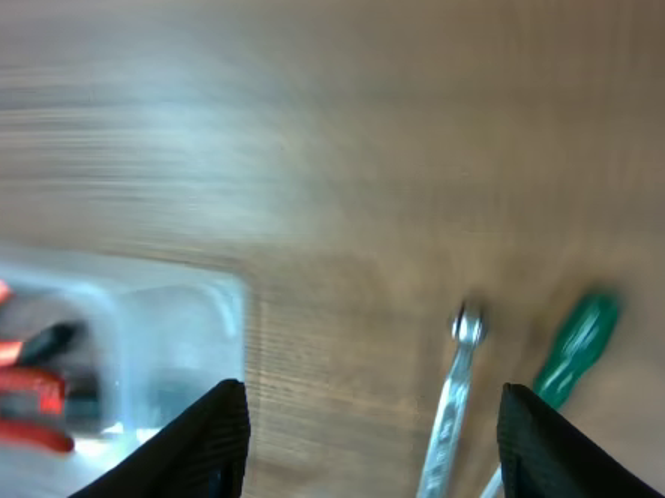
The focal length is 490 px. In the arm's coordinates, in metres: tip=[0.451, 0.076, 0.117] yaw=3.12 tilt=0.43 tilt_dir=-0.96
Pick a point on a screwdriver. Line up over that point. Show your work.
Screwdriver: at (584, 332)
Going straight down, the gripper lands at: (450, 279)
Gap right in the picture ≈ 0.056 m
Gap up in the picture ≈ -0.017 m
Picture right, in the arm's axes = (cos(yaw), sin(yaw)) = (cos(3.12), sin(3.12)) = (-1.000, 0.022)
Picture up, in the arm's axes = (-sin(yaw), cos(yaw)) = (-0.022, -1.000)
Move = gap right · picture right + gap up · picture up = 0.056 · (-1.000, 0.022) + (-0.017) · (-0.022, -1.000) = (-0.056, 0.018) m
Goal = tip + move = (0.451, 0.076) + (-0.056, 0.018) = (0.395, 0.094) m
Length of the move = √((-0.056)² + 0.018²) = 0.059 m
Lined up before moving (within 0.02 m)? 0.059 ≥ 0.02, so no
